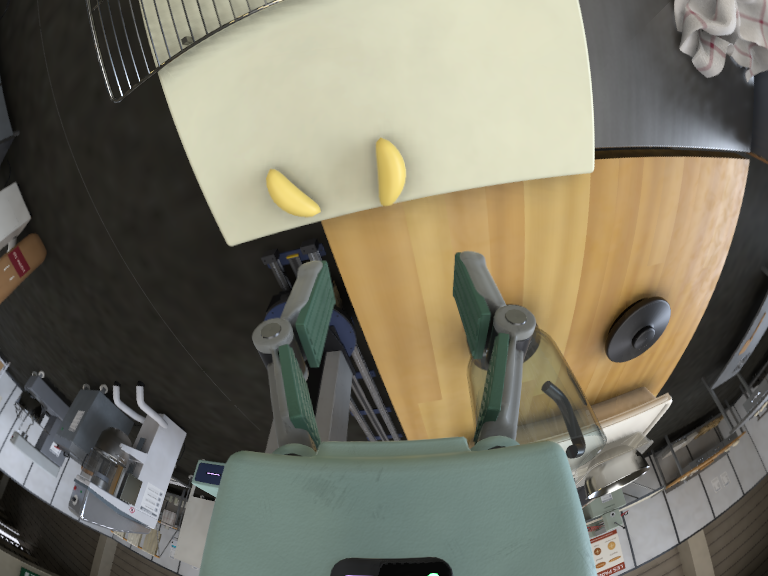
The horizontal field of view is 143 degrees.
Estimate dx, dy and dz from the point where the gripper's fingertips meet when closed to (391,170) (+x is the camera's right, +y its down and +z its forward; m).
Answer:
(0.002, -0.096, 0.099)

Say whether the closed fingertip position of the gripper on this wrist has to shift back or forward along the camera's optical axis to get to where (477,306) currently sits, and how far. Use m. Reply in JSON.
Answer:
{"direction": "back", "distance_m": 0.030}

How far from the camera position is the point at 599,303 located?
38.4cm

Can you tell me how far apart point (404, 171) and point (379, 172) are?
21 millimetres

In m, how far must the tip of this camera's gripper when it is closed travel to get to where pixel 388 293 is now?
0.238

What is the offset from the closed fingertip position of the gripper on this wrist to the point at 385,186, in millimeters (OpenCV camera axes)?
(-3, -85, 108)

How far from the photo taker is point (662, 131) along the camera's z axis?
0.221m

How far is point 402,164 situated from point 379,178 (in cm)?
2.3

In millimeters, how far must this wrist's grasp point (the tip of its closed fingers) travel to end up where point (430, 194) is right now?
160

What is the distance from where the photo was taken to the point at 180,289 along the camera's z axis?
4.908ft

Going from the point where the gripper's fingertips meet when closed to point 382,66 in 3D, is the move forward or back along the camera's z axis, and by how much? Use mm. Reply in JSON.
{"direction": "forward", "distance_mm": 63}

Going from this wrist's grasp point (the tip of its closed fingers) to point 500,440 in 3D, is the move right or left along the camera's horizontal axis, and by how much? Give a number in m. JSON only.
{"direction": "right", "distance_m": 0.024}

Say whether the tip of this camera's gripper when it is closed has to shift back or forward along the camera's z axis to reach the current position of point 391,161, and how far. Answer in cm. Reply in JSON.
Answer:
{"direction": "forward", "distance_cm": 9.6}

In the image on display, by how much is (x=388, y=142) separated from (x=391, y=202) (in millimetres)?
52

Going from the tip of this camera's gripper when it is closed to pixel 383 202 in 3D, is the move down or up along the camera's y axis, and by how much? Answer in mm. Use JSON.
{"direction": "up", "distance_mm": 75}

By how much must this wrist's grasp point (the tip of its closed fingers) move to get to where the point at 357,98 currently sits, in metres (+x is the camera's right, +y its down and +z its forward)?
(-0.025, -0.155, 0.079)

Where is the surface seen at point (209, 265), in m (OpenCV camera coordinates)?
(-0.894, -0.115, 1.404)

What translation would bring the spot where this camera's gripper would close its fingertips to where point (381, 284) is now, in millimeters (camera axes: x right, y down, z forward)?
(-7, -6, 230)

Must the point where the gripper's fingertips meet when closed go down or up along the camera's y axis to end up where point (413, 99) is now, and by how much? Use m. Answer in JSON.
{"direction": "up", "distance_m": 0.154}

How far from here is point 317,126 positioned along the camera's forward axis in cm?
22.9
